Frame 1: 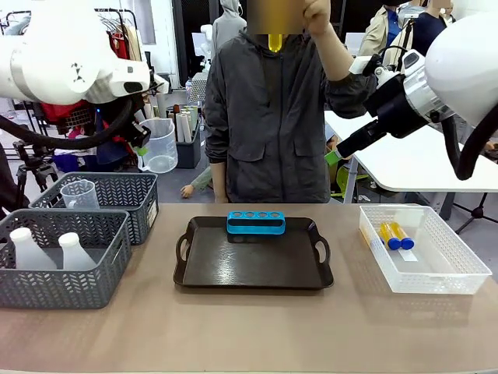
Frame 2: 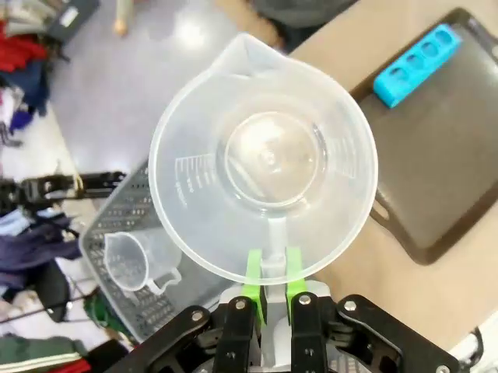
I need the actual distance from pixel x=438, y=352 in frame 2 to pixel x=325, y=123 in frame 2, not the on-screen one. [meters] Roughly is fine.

Just about 0.12 meters.

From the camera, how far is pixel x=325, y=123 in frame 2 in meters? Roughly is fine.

The camera is 0.14 meters from pixel x=325, y=123 in frame 2.

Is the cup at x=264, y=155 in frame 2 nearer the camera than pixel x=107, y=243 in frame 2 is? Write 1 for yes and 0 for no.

1

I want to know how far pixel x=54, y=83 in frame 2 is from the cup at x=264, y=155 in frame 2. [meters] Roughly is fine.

About 2.72 meters, straight-line.

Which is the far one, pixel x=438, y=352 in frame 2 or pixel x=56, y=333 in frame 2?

That's pixel x=56, y=333 in frame 2.

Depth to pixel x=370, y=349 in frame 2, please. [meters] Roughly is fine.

Maybe 0.09 meters.

